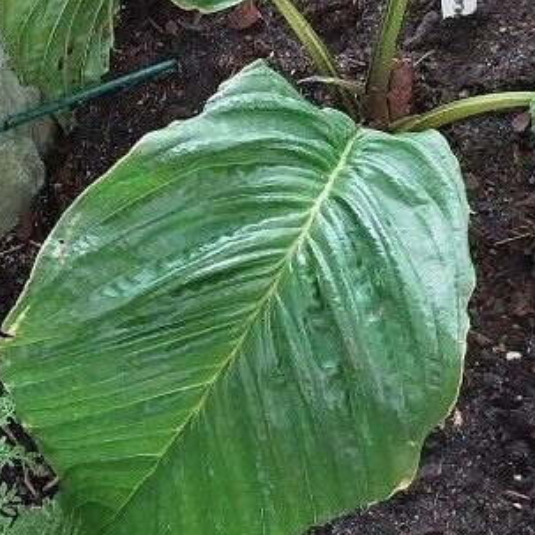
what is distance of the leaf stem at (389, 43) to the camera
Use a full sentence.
The estimated depth of the leaf stem at (389, 43) from the camera is 126.1 cm.
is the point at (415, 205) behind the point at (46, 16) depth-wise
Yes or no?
no
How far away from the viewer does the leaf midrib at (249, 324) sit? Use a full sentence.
Along the camera's viewing axis, the leaf midrib at (249, 324) is 102.9 cm out.
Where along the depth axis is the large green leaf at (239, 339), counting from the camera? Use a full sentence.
From the viewpoint of this photo, the large green leaf at (239, 339) is 102.7 cm away.
